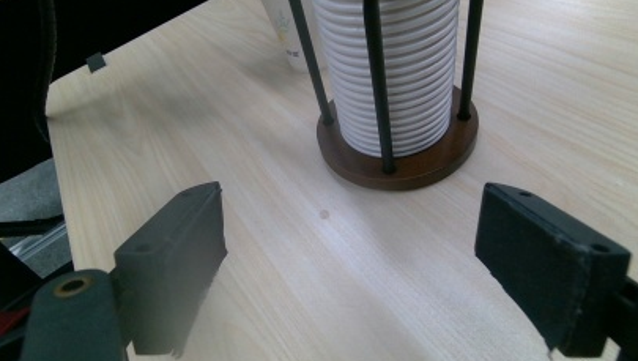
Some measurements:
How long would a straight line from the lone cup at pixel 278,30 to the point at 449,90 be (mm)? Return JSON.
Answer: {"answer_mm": 158}
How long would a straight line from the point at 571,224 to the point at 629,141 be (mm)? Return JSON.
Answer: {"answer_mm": 181}
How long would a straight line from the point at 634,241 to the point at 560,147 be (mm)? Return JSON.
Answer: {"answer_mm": 64}
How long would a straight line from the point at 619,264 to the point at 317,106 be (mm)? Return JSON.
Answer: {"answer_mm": 236}
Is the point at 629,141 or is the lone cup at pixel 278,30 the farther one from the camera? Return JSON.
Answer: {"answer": "lone cup at pixel 278,30"}
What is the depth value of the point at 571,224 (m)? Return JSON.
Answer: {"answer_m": 0.072}
